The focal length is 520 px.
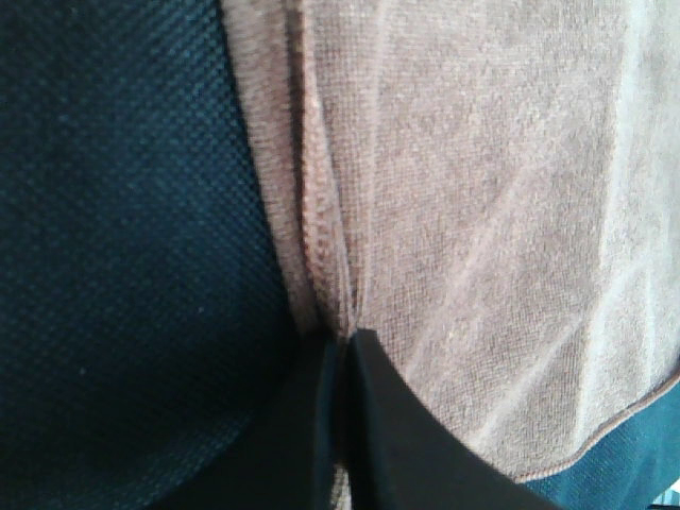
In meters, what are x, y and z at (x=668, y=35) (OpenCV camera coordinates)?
(0.130, -0.077, 0.208)

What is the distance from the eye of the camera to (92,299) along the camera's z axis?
0.09m

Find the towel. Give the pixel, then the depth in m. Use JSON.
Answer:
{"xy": [477, 214], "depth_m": 0.149}

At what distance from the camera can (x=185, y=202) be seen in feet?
0.31

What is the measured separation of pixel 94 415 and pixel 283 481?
0.04 metres

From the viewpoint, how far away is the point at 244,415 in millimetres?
110

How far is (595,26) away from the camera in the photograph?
171mm

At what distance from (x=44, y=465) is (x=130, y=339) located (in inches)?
0.92

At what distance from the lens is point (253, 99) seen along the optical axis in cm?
10.1

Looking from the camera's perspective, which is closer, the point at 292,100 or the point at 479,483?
the point at 479,483

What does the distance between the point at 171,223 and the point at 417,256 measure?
0.07 m

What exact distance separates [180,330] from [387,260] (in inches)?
2.11

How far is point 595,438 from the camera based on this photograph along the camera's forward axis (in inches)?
8.49

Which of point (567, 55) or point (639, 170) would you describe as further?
point (639, 170)

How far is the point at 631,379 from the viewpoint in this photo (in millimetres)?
238

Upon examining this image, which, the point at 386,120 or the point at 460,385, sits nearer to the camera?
the point at 386,120

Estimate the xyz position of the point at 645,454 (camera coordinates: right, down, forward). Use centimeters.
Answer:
(15.3, 11.1, 26.4)

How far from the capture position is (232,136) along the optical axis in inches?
3.90
